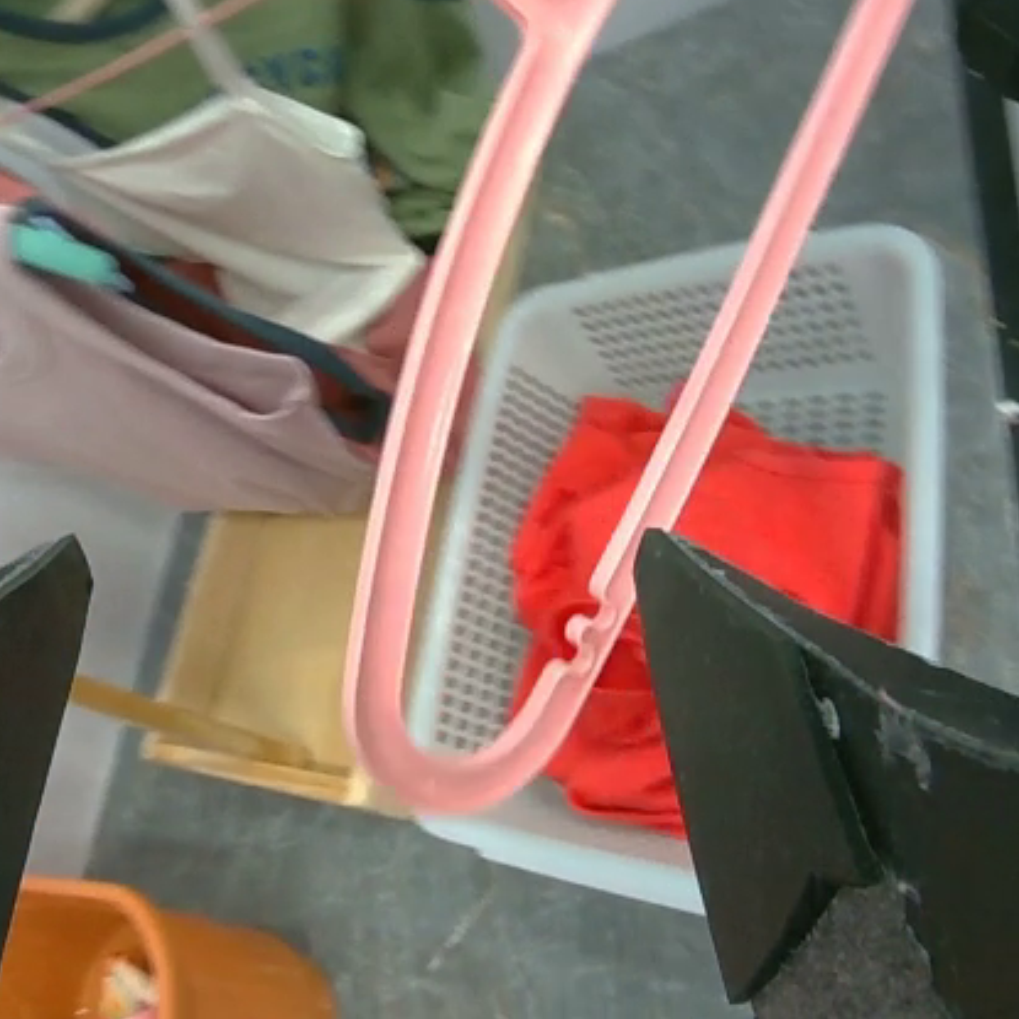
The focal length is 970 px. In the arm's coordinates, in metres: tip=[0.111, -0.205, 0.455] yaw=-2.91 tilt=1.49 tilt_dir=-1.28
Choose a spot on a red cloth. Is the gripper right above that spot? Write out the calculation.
Red cloth: pixel (801, 516)
Going straight down, the gripper lands at: (970, 895)
Offset right in the picture ≈ -0.007 m
Offset up in the picture ≈ 0.163 m
Picture right, in the arm's axes = (cos(yaw), sin(yaw)) = (cos(-2.91), sin(-2.91)) = (-0.973, -0.230)
Picture up, in the arm's axes = (-sin(yaw), cos(yaw)) = (0.230, -0.973)
Move = offset right · picture right + offset up · picture up = -0.007 · (-0.973, -0.230) + 0.163 · (0.230, -0.973) = (0.044, -0.157) m
Goal = tip + move = (0.111, -0.205) + (0.044, -0.157) = (0.155, -0.362) m
Length of the move = √(0.044² + (-0.157)²) = 0.163 m
Lined up (within 0.02 m)? 0.163 ≥ 0.02, so no
